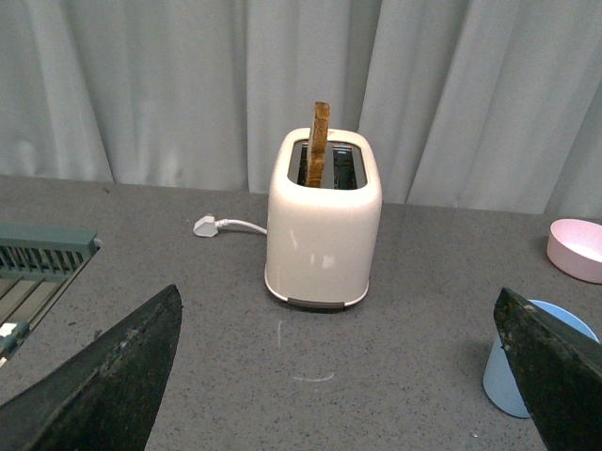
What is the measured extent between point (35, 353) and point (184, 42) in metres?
0.49

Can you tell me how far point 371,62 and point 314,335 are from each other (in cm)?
41.7

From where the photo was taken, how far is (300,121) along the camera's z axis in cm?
65.3

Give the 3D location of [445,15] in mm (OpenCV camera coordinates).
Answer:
(215, -321, 553)

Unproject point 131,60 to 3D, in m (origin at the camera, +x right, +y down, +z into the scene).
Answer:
(-0.285, -0.287, 0.627)

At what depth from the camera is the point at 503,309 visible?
0.317 ft

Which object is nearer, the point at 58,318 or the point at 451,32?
the point at 58,318

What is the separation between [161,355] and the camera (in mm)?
87

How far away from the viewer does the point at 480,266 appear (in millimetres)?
578

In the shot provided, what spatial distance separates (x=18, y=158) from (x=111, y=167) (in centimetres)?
18.2

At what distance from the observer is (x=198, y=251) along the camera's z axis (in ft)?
1.88

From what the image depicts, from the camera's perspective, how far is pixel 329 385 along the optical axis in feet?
1.29

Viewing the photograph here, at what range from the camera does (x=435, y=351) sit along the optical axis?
0.44 meters

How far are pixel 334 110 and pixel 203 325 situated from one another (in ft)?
1.34

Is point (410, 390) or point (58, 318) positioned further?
point (58, 318)

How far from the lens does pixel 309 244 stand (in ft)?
1.38

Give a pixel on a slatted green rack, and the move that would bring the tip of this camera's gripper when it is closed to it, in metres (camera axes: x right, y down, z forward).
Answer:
(38, 258), offset (-0.428, 0.026, 0.490)

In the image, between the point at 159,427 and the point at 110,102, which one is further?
the point at 110,102
